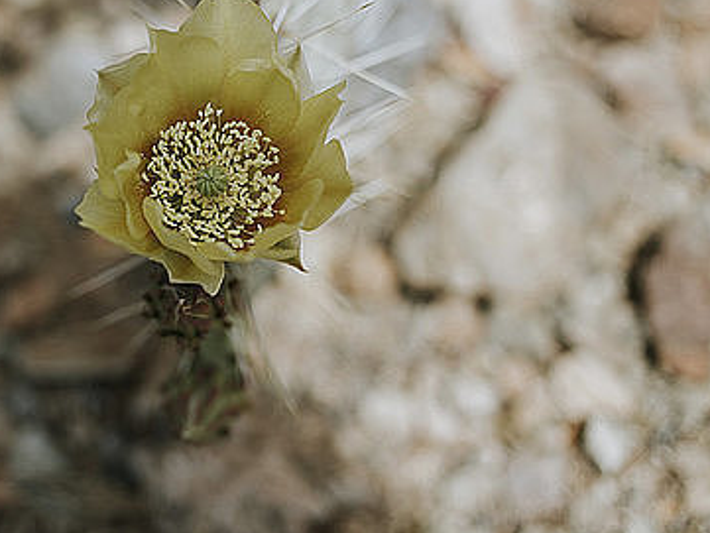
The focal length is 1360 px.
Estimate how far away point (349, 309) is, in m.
0.469
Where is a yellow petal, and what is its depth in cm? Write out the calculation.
Location: (132, 118)
Edges: (99, 172), (162, 79)
Span in the image = sqrt((162 - 99)^2 + (172 - 79)^2) = 112 px
Real span ≈ 2.5 cm
Distance = focal length * real span / span in the image = 1360 * 2.5 / 112 = 30.4 cm
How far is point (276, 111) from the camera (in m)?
0.315
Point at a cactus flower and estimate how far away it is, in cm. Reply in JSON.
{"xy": [211, 146], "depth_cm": 32.3}
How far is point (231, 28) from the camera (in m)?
0.304
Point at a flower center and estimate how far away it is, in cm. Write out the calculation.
Location: (215, 177)
Edges: (166, 128), (262, 227)
Span in the image = sqrt((262 - 166)^2 + (227 - 128)^2) = 138 px
Real span ≈ 3.3 cm
Distance = focal length * real span / span in the image = 1360 * 3.3 / 138 = 32.5 cm
